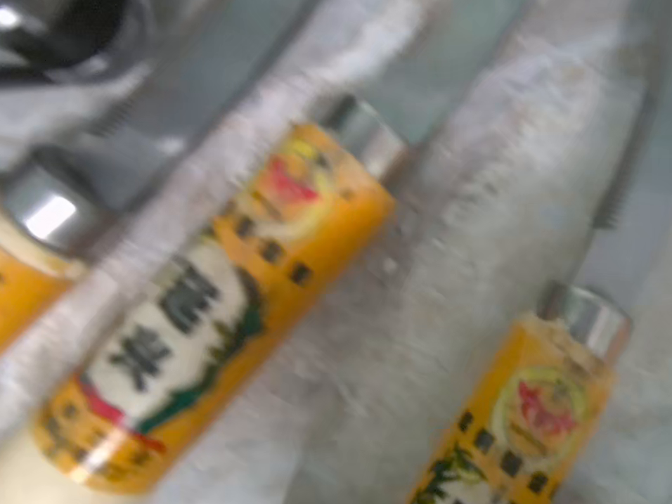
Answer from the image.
**Say the depth of the spot at pixel column 599, row 464. Use cm. Format: JSON**
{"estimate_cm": 8.5}

**What is the distance between the camera and the spot at pixel column 560, row 427? Use cm. Format: JSON**
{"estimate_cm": 7.1}

**Next, the distance between the spot at pixel column 256, row 378 and the spot at pixel column 560, row 427. Use cm. Format: JSON**
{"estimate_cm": 5.9}

**Where along the depth axis is the spot at pixel column 256, row 378, counting from the camera? Use cm. Format: JSON**
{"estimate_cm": 9.8}

**So is the spot at pixel column 375, row 493 further from the camera than 23 centimeters, would you say? Format: JSON**
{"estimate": false}

